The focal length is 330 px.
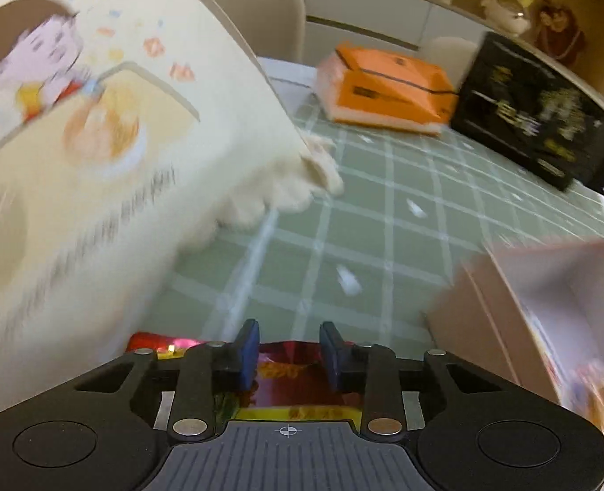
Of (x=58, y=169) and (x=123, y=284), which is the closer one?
(x=58, y=169)

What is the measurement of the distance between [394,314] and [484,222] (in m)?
0.16

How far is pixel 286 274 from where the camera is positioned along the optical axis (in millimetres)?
203

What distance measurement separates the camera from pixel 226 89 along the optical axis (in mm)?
184

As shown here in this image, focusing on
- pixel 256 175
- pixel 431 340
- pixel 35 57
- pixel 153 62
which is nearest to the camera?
pixel 35 57

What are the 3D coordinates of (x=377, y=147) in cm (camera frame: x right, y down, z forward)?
(7.9, -10.3, 33.2)

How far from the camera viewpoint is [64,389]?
0.06m

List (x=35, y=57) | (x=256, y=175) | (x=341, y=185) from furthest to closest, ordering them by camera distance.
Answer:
(x=341, y=185) → (x=256, y=175) → (x=35, y=57)

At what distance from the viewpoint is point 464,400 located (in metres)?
0.07

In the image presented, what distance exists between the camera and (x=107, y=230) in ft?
0.42

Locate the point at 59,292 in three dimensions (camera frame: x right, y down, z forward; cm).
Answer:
(-9.9, 1.9, 10.9)

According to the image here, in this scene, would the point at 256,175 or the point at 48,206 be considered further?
the point at 256,175

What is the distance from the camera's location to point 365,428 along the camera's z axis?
61mm

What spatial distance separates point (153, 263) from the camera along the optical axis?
15.4 centimetres

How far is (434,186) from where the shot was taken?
0.31 m

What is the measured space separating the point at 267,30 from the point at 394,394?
1130 millimetres

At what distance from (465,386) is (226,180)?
0.527ft

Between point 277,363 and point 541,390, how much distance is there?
0.13 m

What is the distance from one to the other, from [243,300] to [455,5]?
4.662 feet

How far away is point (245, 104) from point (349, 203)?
0.368 ft

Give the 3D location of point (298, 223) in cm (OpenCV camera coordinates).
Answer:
(-0.2, -1.6, 23.4)

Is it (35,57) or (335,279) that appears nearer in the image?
(35,57)

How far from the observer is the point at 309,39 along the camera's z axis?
1005mm
